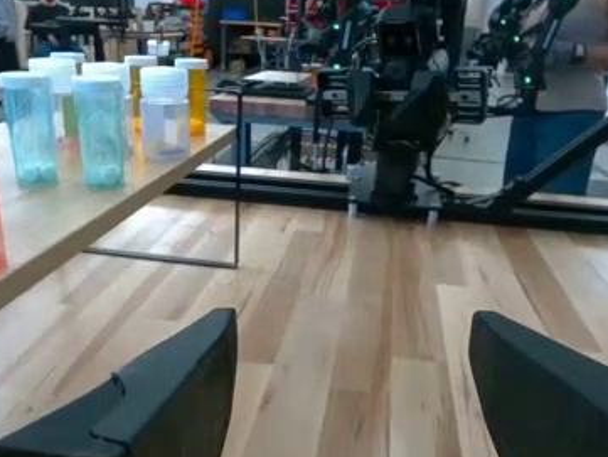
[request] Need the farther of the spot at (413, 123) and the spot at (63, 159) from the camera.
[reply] The spot at (413, 123) is deeper.
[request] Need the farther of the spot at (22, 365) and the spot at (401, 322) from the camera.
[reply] The spot at (401, 322) is deeper.
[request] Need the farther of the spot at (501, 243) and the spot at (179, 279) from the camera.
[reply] The spot at (501, 243) is deeper.
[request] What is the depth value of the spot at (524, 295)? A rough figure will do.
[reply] It's 54cm away.
